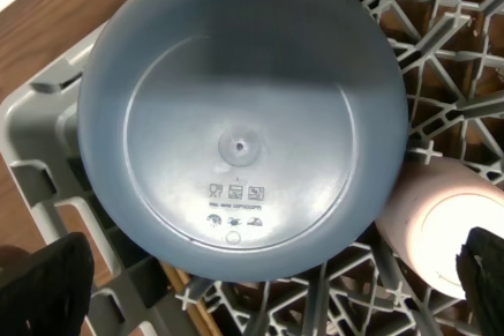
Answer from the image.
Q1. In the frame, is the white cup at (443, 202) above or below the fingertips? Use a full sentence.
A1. The white cup at (443, 202) appears above the fingertips in the frame.

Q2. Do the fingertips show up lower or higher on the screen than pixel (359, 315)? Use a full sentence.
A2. The fingertips are higher in the frame.

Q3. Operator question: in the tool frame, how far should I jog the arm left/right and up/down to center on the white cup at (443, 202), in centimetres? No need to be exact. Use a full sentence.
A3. The sideways and vertical offset from the gripper's axis to the white cup at (443, 202) is 8 centimetres to the right and 4 centimetres down.

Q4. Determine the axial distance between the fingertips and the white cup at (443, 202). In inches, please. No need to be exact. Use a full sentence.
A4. Moving straight along its axis, the tool tip reaches the level of the white cup at (443, 202) after 3 inches.

